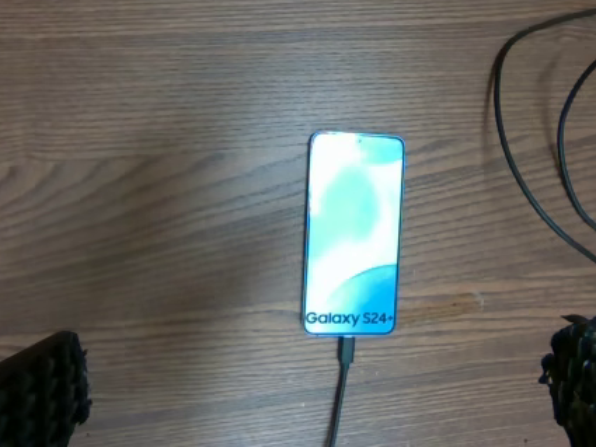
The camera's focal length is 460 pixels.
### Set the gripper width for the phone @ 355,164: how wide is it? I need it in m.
0.073 m

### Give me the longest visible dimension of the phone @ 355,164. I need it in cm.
15.7 cm

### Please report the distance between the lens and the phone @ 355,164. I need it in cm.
35.3 cm

